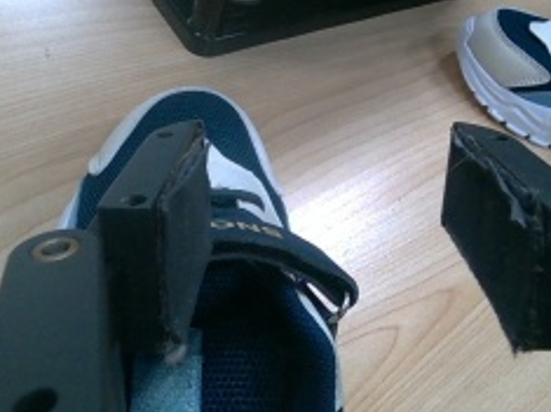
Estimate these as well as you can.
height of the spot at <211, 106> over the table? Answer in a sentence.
It's 47 mm up.
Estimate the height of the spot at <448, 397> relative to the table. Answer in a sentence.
It's 0 mm up.
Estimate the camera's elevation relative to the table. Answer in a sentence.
It's 205 mm up.
